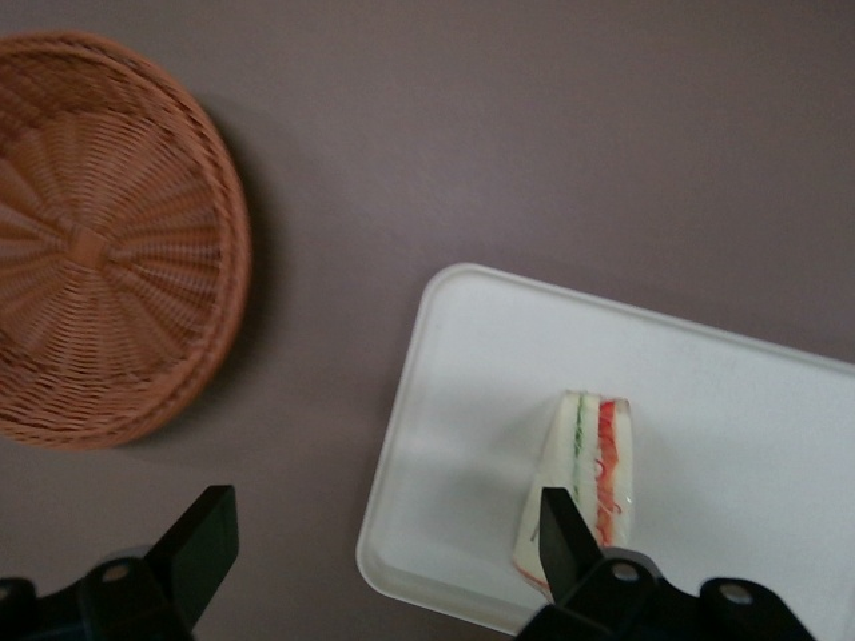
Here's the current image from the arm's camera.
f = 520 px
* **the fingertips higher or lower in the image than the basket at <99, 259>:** lower
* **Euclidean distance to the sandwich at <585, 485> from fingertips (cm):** 22.1
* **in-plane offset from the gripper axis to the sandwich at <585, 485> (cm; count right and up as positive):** (11.6, -8.2)
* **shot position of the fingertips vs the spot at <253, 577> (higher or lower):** higher
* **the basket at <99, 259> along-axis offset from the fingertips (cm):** 25.7
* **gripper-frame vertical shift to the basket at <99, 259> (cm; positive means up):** 6.4
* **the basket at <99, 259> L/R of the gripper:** left
